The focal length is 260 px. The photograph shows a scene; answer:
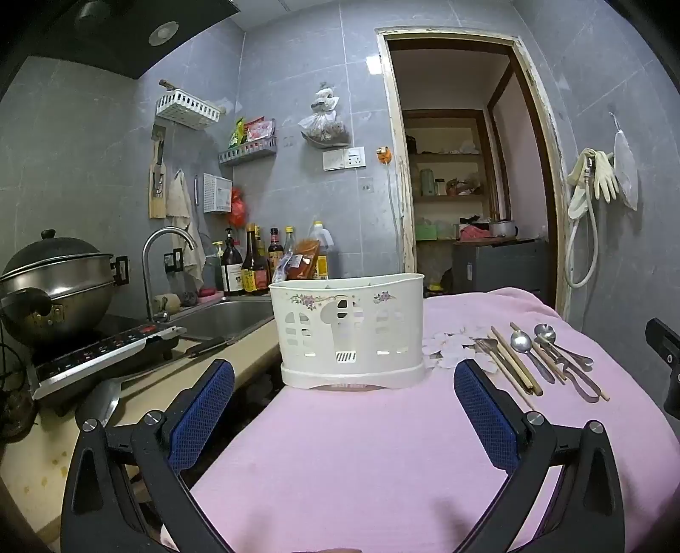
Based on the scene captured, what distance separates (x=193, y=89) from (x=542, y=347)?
4.518ft

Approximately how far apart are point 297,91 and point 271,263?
80.8 cm

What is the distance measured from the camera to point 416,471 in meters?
0.16

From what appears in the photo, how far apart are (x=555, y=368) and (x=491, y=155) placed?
2201 millimetres

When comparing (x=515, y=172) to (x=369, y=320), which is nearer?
(x=369, y=320)

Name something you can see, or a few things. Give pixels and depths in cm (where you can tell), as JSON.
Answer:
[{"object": "steel pot", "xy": [55, 285]}, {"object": "cream plastic utensil holder", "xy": [349, 332], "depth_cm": 28.5}, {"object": "sink", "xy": [225, 317], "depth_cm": 85.3}, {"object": "pink cloth", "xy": [361, 447], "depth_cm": 19.5}, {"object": "induction hob", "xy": [106, 353]}, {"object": "tap", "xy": [146, 273], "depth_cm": 54.1}]

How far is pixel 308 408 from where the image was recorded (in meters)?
0.26

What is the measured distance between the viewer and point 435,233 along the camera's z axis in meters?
2.00

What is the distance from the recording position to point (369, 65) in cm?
84.1

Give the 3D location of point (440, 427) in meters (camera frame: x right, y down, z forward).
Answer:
(0.093, 0.132, 0.208)

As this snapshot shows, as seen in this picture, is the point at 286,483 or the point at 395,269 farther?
the point at 395,269

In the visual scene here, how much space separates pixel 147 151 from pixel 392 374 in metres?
0.95

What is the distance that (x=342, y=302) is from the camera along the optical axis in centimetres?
27.9

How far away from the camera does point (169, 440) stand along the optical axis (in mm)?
55

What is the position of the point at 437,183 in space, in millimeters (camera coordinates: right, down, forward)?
(839, -910, 2054)

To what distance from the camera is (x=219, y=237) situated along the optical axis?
1.02 m

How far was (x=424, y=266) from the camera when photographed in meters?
2.21

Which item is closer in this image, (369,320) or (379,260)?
(369,320)
